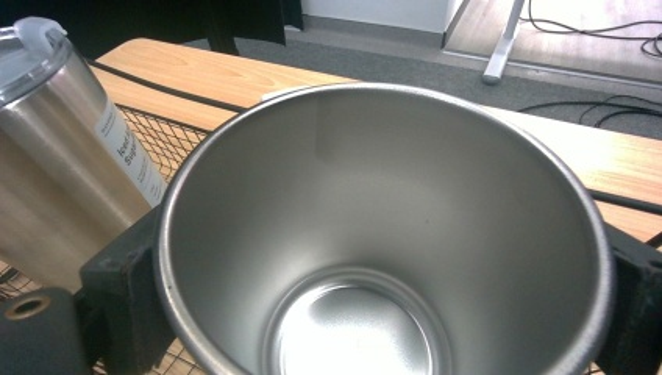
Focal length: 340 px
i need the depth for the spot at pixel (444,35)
171.2 cm
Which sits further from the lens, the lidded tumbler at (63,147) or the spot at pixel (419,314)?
the lidded tumbler at (63,147)
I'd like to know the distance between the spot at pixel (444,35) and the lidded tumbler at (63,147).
187.2 cm
